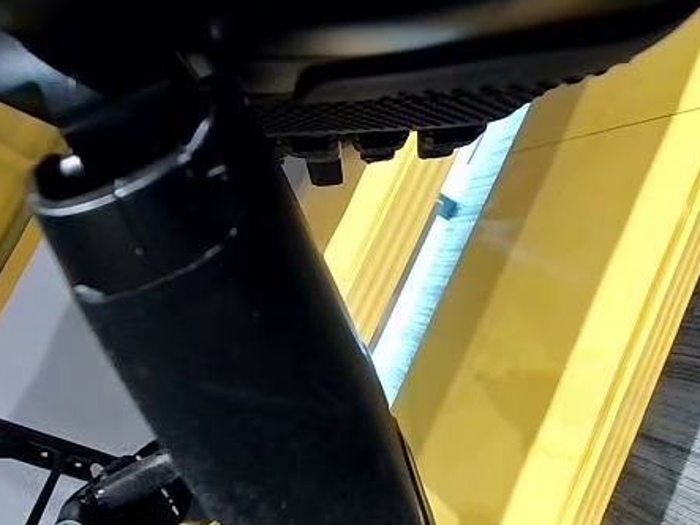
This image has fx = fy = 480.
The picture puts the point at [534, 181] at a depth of 34 in.
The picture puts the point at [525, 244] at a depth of 32 in.
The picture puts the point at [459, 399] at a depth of 31 in.
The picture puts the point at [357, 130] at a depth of 3 in.
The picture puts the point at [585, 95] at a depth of 34 in.
